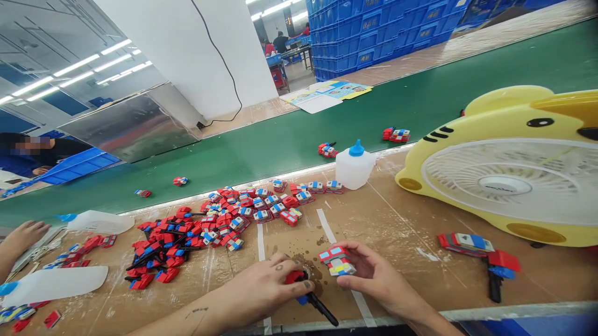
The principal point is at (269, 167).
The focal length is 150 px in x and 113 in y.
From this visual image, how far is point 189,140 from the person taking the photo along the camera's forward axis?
39.41 inches

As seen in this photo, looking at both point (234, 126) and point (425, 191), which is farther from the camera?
point (234, 126)

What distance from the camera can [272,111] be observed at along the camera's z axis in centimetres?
98.3

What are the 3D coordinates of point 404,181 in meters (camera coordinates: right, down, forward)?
(0.321, 0.044, 0.349)

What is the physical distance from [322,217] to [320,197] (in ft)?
0.235

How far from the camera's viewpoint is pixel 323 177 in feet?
1.544

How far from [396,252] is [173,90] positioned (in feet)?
4.521

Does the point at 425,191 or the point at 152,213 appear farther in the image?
the point at 152,213

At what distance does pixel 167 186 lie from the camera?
0.739 meters

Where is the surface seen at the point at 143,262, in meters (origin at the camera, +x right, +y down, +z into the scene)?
(-0.357, 0.354, 0.408)

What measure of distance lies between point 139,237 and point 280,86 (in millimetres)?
4114

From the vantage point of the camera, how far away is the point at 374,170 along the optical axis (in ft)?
1.408

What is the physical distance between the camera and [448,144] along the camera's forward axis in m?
0.235

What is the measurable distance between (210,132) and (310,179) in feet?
3.077

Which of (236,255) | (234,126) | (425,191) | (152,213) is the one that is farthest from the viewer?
(234,126)

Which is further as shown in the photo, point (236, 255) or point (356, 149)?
point (236, 255)

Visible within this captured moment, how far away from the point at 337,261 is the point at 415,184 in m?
0.284

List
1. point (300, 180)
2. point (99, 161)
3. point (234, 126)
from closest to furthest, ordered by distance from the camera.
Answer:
point (300, 180) → point (234, 126) → point (99, 161)

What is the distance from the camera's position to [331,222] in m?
0.365

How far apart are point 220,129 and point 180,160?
39.9 centimetres

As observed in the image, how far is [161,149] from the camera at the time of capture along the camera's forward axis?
105.6cm

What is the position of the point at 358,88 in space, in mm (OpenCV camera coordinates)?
(506, -594, 839)

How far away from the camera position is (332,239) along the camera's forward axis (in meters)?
0.337
